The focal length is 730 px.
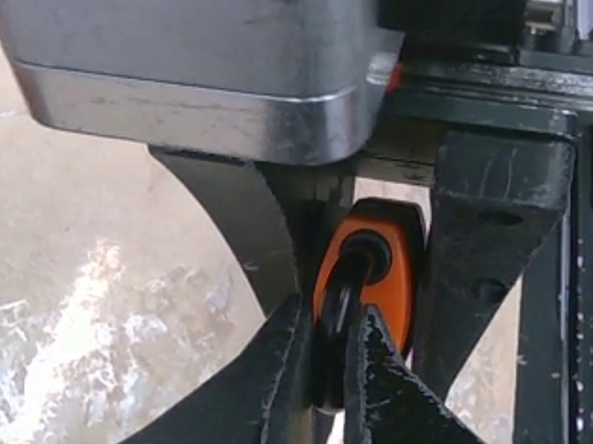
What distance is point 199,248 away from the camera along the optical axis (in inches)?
16.20

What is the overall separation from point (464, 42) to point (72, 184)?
364mm

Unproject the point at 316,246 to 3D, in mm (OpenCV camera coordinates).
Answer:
(5, 5, 169)

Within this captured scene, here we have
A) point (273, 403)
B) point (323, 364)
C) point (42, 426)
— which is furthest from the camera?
point (42, 426)

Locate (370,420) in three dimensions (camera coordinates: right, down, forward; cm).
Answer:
(0.9, 2.4, 8.7)

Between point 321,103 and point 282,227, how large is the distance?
0.261 feet

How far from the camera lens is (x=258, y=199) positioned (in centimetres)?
14.4

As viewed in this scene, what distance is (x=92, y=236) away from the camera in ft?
1.303

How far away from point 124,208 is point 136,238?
0.019 m

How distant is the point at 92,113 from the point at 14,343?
307mm

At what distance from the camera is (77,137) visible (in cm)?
42.3

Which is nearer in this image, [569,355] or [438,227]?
[438,227]

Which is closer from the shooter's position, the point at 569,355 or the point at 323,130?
the point at 323,130

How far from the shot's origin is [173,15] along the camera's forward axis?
0.227 feet

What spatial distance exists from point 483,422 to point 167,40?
14.92 inches

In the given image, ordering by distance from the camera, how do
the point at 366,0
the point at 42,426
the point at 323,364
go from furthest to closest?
the point at 42,426, the point at 323,364, the point at 366,0

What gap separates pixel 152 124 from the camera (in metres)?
0.082

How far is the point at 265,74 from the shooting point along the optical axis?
0.235 feet

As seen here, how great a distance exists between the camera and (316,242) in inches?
6.61

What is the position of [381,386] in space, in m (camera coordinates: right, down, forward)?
(0.012, 0.022, 0.099)

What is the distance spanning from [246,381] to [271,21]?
0.177 ft

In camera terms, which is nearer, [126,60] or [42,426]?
[126,60]

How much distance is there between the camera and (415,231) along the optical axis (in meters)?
0.164
